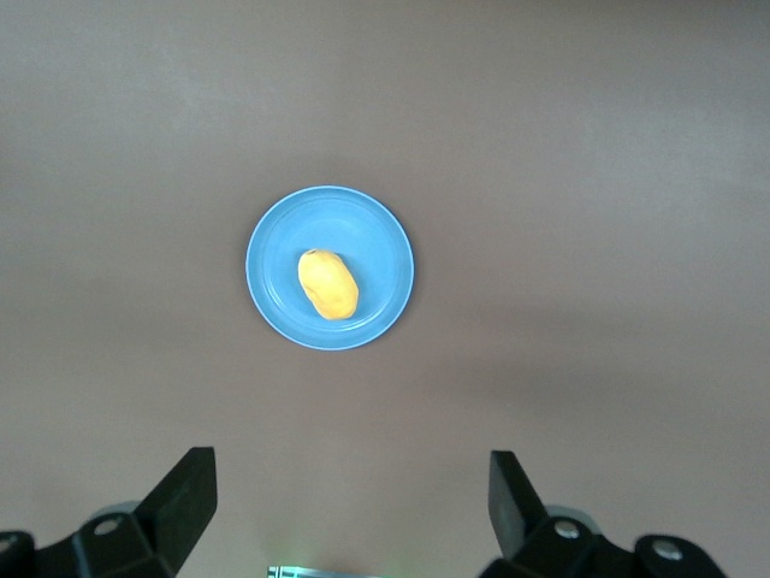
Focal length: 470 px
**Would the plate seen at column 330, row 217 overhang the gripper more than the yellow potato seen at column 327, row 282 does?
A: yes
B: no**
A

**With the yellow potato seen at column 327, row 282 in the right hand and the plate seen at column 330, row 217 in the left, each pinched across its width, which hand has the smaller gap between its fingers, right arm or left arm?
A: left arm
B: right arm**
B

